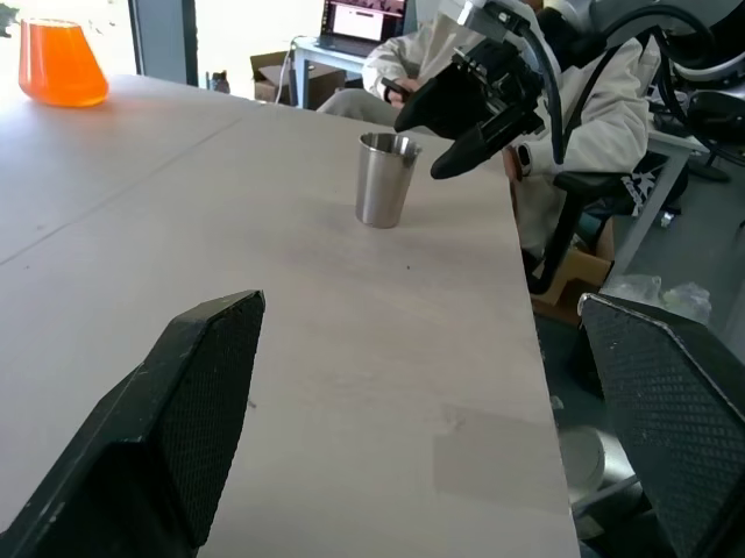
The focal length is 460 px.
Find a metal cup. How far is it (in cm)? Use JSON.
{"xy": [389, 156], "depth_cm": 38.1}
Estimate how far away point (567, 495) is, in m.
0.225
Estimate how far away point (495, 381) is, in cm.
28.1
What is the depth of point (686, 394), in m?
0.069
